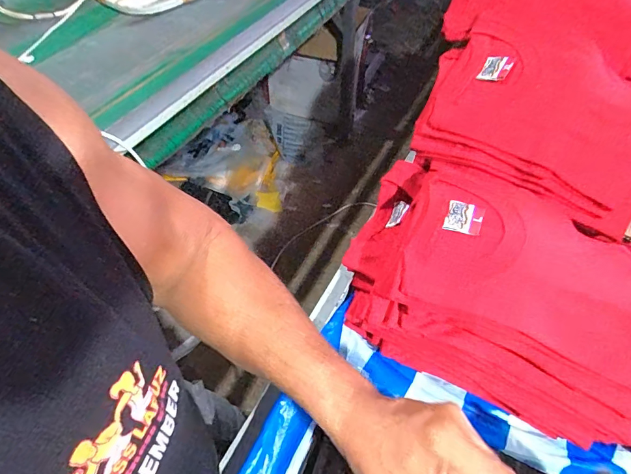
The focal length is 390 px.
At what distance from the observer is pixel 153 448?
0.859ft

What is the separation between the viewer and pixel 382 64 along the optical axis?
8.020 ft

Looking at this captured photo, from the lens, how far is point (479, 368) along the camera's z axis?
42.7 centimetres

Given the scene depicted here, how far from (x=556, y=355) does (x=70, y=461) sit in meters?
0.412

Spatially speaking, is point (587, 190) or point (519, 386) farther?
point (587, 190)

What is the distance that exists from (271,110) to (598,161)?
1.810 meters

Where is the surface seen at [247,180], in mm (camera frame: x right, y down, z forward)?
(-305, -254, 1764)

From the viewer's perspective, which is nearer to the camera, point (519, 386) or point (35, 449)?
point (35, 449)

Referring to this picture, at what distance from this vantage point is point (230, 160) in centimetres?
176.3

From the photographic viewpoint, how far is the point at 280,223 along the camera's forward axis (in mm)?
1758

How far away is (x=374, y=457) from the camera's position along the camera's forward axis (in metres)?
0.279

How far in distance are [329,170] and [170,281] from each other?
69.98 inches

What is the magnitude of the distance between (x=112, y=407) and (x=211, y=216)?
0.202m

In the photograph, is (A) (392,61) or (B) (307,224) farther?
(A) (392,61)

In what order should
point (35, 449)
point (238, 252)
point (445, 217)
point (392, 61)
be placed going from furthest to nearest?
point (392, 61) → point (445, 217) → point (238, 252) → point (35, 449)

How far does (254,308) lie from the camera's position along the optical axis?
35.4 cm

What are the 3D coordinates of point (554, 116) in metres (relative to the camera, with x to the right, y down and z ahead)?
(0.296, -0.150, 0.482)

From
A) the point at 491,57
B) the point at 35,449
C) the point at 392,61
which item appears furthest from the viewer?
the point at 392,61

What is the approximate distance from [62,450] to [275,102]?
6.675 ft

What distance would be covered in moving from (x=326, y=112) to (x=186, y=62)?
1.209m

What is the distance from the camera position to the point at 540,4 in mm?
556

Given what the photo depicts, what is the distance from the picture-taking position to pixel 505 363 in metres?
0.413

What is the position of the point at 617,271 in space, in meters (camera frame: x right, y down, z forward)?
(0.349, 0.040, 0.453)
